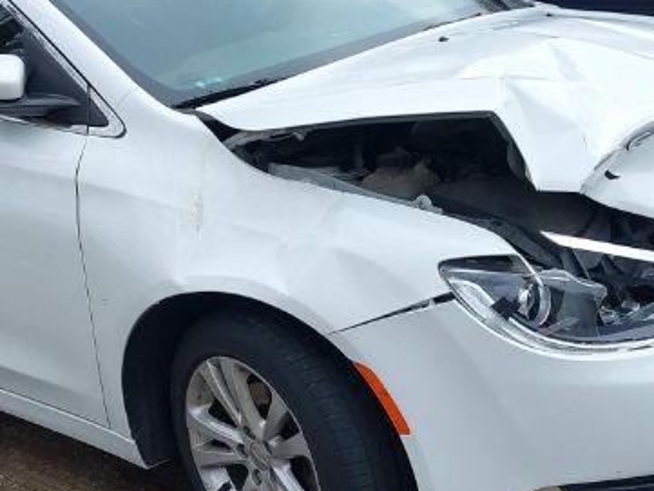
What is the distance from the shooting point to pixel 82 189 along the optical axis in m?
3.25

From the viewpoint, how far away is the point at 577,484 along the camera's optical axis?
271 cm

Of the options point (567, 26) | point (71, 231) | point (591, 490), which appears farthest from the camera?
point (567, 26)

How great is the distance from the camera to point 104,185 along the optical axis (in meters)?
3.22

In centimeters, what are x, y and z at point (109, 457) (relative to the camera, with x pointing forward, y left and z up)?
(403, 68, -67)

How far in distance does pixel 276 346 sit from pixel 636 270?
813 mm

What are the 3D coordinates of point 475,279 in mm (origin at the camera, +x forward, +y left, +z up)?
(2706, -308, -72)

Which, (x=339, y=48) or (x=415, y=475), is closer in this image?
(x=415, y=475)

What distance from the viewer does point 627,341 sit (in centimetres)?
266

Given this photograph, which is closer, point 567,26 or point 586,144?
point 586,144

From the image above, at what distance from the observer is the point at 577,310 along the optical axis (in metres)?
2.74

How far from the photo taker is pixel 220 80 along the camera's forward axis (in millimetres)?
3407

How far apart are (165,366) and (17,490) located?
0.87m

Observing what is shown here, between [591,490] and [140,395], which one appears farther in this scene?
[140,395]

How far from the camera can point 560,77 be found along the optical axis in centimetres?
310

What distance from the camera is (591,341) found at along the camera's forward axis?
2652 mm

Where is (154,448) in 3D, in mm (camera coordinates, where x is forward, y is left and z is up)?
(3394, 455, -536)

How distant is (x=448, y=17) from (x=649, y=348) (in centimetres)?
172

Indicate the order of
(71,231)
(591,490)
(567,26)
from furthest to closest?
(567,26) → (71,231) → (591,490)

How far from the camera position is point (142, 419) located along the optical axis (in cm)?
335

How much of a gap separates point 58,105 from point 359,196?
0.90 m

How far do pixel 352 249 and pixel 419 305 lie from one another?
0.21m

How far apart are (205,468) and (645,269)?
3.96ft
